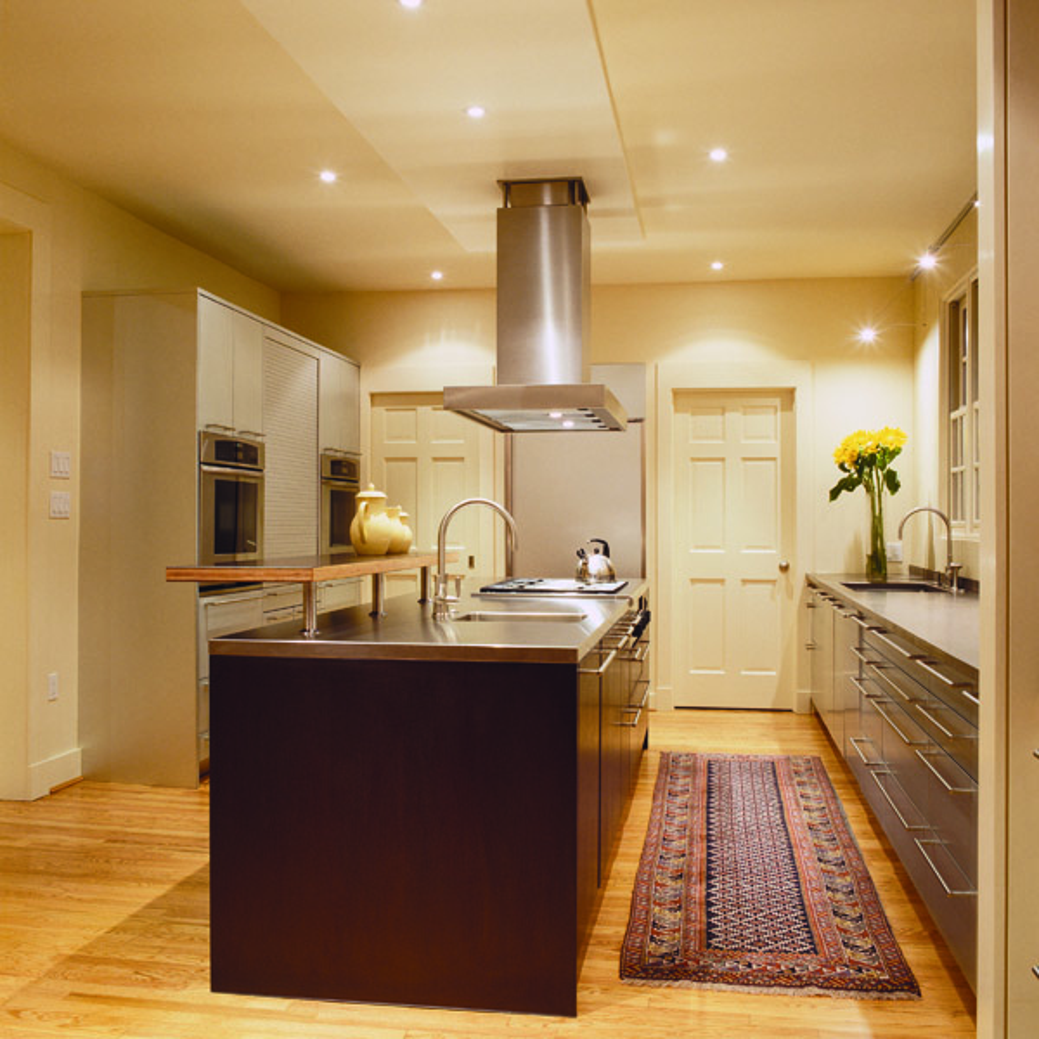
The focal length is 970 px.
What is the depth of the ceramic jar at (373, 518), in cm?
309.6
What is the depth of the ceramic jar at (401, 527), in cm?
317.2
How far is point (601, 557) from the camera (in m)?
5.06
